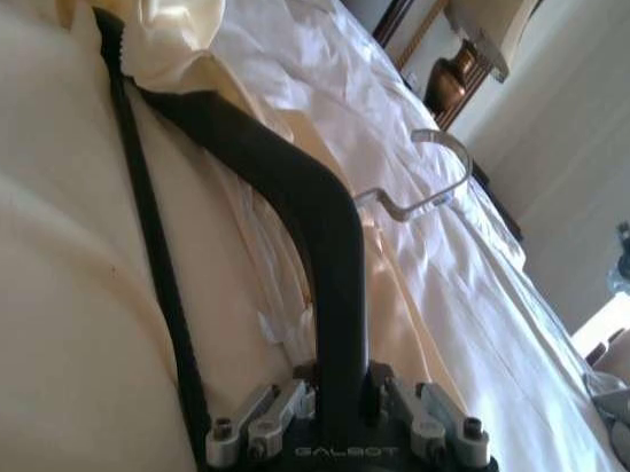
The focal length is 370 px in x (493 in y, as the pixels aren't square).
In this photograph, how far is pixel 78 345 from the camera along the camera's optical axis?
4.90 inches

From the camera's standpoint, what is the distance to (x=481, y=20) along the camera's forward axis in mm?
1904

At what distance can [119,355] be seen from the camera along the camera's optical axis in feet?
0.437

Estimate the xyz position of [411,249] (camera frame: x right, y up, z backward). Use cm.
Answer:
(12.6, -1.3, -48.8)

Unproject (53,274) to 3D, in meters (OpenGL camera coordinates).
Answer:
(-0.093, -0.010, -0.131)

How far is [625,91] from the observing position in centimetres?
280.0

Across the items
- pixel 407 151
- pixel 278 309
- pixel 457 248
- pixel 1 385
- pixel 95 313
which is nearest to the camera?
pixel 1 385

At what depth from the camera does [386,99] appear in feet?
2.601

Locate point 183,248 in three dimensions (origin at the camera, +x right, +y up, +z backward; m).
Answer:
(-0.072, -0.005, -0.203)

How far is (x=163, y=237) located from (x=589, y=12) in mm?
3458

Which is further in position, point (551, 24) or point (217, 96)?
point (551, 24)

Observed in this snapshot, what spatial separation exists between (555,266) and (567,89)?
1.107 metres

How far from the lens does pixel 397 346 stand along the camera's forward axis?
25.4cm

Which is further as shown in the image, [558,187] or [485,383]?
[558,187]

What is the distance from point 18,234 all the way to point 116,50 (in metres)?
0.172

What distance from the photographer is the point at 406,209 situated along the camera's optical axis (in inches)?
20.15

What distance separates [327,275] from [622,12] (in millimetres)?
3797

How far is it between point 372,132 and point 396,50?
1612mm

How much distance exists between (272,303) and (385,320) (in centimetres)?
8.7

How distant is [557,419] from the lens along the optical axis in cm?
44.9

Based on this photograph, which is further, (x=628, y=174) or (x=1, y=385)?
(x=628, y=174)

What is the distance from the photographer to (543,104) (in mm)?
3076

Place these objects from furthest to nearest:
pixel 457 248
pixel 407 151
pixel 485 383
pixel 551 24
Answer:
pixel 551 24
pixel 407 151
pixel 457 248
pixel 485 383
